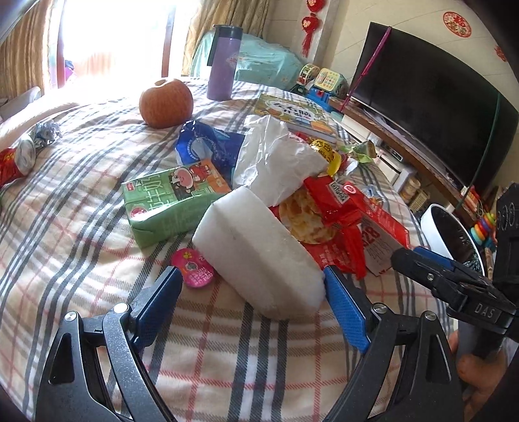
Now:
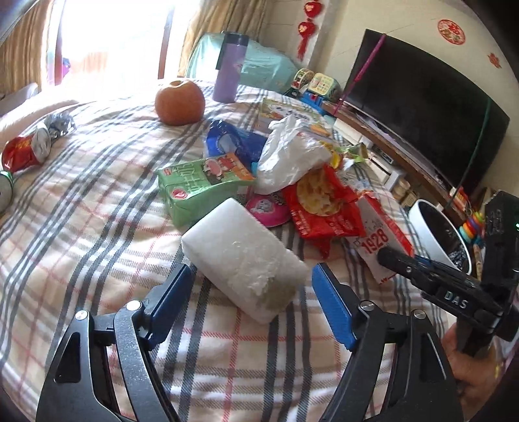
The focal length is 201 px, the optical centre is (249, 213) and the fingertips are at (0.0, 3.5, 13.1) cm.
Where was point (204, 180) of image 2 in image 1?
[170, 194]
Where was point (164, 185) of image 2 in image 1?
[125, 202]
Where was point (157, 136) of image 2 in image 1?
[138, 142]
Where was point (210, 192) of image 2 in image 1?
[175, 209]
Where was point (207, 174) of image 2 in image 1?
[175, 187]
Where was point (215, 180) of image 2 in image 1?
[183, 194]
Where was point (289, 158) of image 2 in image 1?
[269, 168]
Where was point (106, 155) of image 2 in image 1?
[82, 166]
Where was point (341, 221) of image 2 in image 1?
[335, 251]
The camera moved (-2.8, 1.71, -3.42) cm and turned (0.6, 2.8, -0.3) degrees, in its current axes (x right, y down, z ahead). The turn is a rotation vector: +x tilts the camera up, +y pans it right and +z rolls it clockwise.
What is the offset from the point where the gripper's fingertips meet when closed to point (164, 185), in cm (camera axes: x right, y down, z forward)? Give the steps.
In image 1: (125, 202)
Lens distortion: too large to triangulate
Depth ≈ 16.1 cm
Right of the camera ≈ -7.3 cm
Down from the camera ≈ -2.4 cm
From the fingertips = (right, down, depth) - fingertips = (-7.3, -2.4, 16.1) - (0.0, 3.5, 13.1) = (-7.3, -5.9, 3.0) cm
Between the fingers? no
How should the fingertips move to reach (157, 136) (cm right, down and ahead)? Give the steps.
In image 1: (138, 142)
Lens distortion: too large to triangulate
Depth ≈ 26.2 cm
Right of the camera ≈ -13.7 cm
Down from the camera ≈ -11.4 cm
From the fingertips = (right, down, depth) - fingertips = (-13.7, -11.4, 26.2) - (0.0, 3.5, 13.1) = (-13.7, -14.9, 13.1) cm
Between the fingers? no
